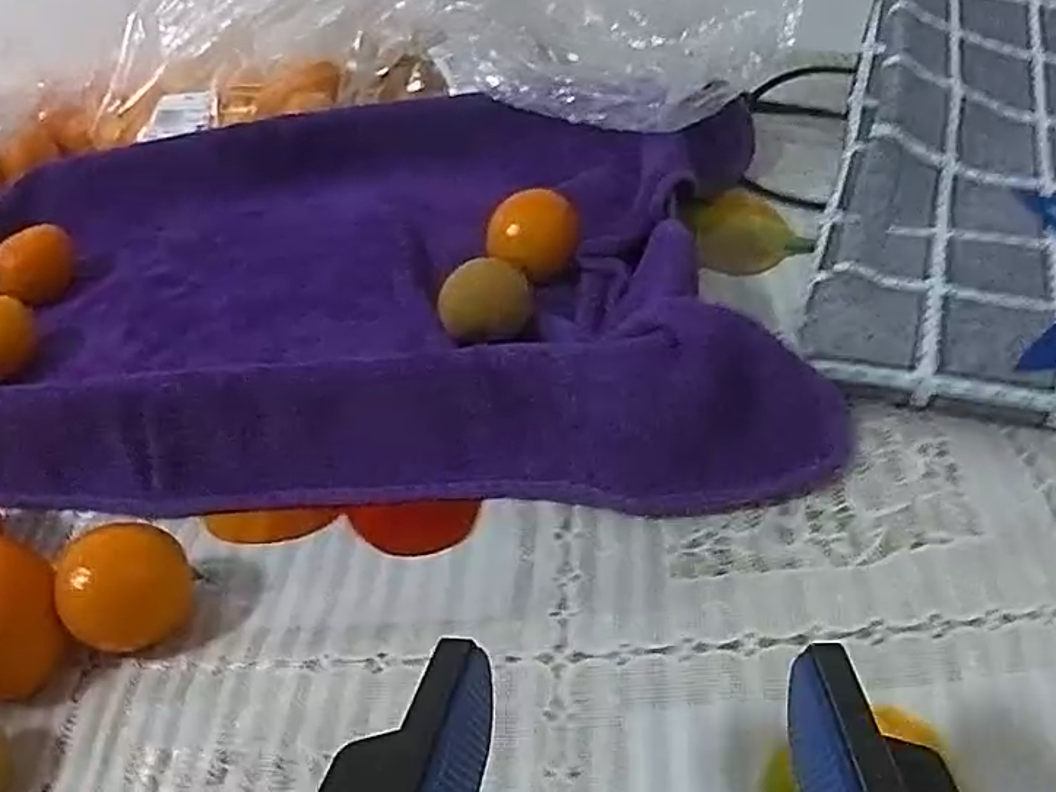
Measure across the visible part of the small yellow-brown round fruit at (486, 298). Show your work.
Physical size ≈ 2.9 cm
Opposite edges: (436, 303), (531, 295)
Size in pixels = sqrt((531 - 436)^2 + (303 - 295)^2) = 95 px
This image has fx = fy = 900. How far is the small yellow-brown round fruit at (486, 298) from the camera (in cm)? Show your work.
Distance = focal length * physical size / size in pixels = 900 * 2.9 / 95 = 27.5 cm
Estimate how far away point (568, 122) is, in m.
0.350
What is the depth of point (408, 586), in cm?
21.1
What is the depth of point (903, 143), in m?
0.310
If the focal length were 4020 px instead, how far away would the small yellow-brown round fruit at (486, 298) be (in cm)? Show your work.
Distance = focal length * physical size / size in pixels = 4020 * 2.9 / 95 = 122.7 cm
